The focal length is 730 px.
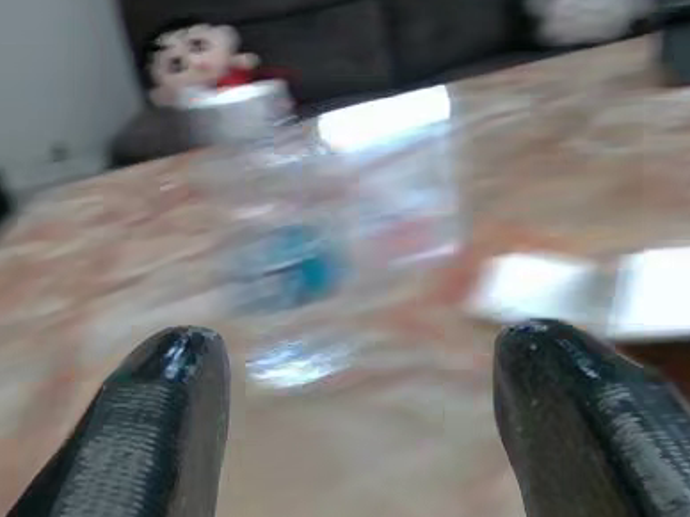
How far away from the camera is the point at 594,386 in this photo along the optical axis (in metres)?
0.076

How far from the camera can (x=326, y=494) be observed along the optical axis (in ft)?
0.897

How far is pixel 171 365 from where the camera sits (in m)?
0.080

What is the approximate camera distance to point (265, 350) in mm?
344

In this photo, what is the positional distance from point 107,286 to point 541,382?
476 mm

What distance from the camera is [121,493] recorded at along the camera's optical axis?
0.196ft

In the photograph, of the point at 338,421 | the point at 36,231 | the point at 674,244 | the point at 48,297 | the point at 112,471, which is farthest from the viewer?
the point at 36,231

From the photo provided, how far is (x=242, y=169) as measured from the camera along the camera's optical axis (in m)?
0.311

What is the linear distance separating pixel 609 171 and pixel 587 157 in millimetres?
38

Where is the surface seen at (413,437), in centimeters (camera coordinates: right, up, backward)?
(2.8, -7.3, -29.4)

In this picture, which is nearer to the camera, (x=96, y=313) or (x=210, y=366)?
(x=210, y=366)

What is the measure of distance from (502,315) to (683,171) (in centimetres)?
21.0

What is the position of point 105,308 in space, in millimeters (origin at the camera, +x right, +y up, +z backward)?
(-163, -34, -485)

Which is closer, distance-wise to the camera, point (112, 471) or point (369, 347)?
point (112, 471)

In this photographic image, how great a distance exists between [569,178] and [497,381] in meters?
0.431

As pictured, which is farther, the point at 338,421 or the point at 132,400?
the point at 338,421

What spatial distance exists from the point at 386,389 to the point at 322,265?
0.064 meters

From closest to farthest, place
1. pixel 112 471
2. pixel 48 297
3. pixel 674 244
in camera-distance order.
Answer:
pixel 112 471 < pixel 674 244 < pixel 48 297

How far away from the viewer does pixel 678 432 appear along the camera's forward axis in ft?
0.219

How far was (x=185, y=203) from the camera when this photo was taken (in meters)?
0.675

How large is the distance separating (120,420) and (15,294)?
1.764ft

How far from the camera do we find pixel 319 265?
0.331 metres

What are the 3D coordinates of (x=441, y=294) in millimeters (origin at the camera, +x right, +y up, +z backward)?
(53, -20, -399)
